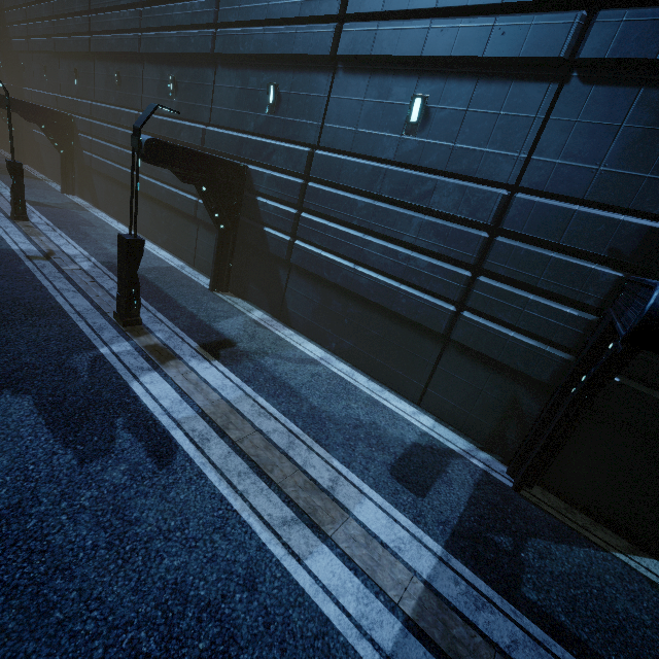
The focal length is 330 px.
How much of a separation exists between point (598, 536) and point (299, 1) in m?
15.6

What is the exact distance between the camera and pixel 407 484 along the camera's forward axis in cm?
669

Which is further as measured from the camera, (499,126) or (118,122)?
(118,122)

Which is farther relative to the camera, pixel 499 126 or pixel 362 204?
pixel 362 204

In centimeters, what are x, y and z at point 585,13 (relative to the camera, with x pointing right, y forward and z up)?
(474, 611, 585)

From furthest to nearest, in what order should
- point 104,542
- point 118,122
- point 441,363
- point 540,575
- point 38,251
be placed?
point 118,122, point 38,251, point 441,363, point 540,575, point 104,542

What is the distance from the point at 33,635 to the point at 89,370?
5.00 m

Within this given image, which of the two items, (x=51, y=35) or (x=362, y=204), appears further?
(x=51, y=35)

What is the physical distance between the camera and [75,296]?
33.2ft

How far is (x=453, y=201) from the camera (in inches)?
312

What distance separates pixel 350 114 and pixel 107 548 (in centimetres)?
1098

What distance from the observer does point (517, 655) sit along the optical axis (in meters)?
4.44

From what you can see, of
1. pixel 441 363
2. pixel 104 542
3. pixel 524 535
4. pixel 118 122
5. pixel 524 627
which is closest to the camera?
pixel 104 542

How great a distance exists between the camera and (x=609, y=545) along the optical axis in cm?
665

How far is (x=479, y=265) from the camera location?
8.07 m

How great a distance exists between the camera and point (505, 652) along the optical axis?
4.45 meters

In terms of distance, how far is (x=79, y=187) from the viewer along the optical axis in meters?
22.8

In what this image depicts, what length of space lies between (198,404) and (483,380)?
6.84 metres

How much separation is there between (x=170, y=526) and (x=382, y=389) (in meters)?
6.53

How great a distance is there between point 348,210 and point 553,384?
22.6ft

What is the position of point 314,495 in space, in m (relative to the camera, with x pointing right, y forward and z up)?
(-0.26, 5.83, -2.94)

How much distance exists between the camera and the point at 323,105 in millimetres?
9977

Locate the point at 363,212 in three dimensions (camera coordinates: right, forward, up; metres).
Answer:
(0.99, 9.44, 3.35)
